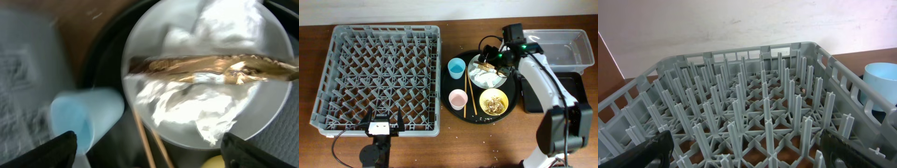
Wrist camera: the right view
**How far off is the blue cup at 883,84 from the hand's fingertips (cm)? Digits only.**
31.8

